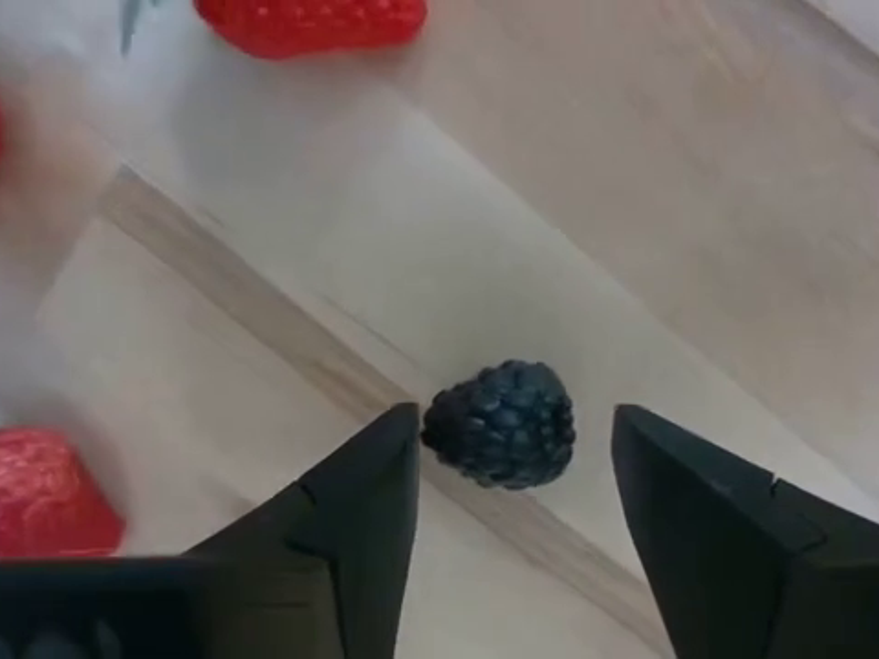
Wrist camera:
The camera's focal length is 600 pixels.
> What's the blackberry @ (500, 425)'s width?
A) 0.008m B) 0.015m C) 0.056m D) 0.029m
D)
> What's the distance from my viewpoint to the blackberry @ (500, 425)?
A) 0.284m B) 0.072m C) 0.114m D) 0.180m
C)
